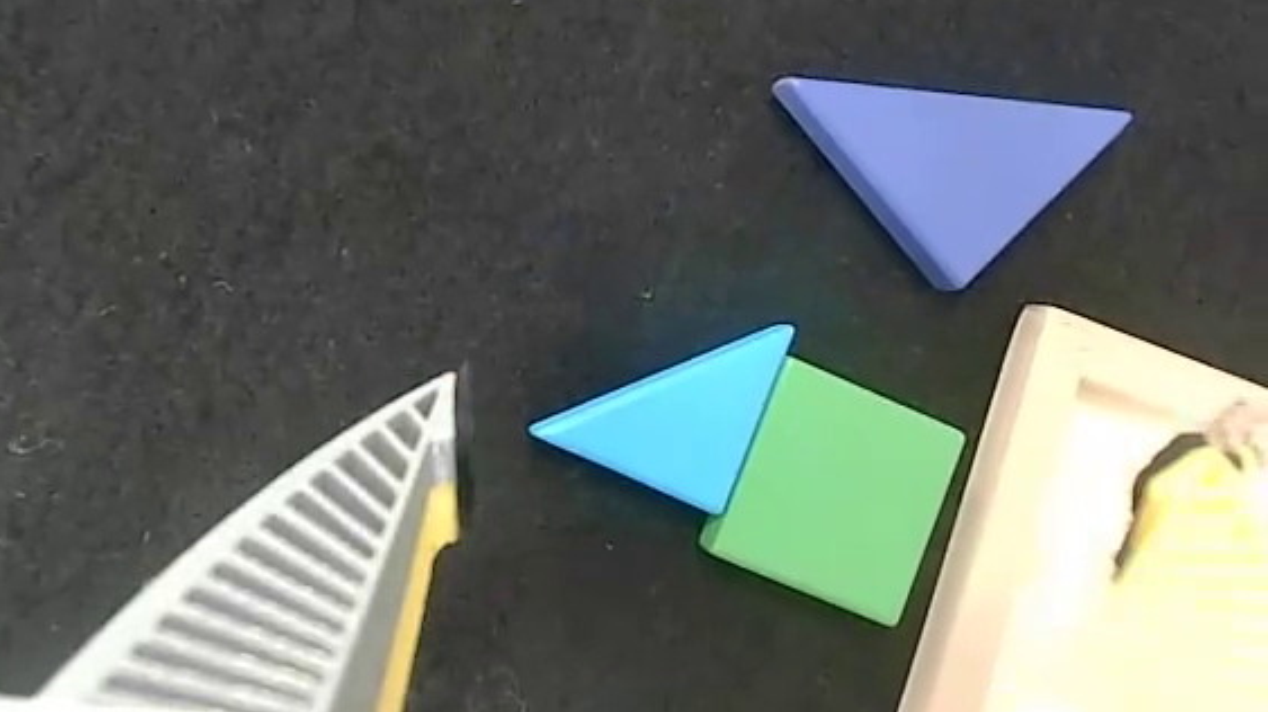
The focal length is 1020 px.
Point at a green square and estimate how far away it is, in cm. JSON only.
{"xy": [838, 494], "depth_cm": 16.7}
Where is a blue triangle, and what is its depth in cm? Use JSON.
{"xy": [672, 426], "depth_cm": 16.4}
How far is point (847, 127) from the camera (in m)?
0.173
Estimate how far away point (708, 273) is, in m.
0.175
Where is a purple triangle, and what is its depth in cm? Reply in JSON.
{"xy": [953, 172], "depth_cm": 17.5}
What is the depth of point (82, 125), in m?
0.161
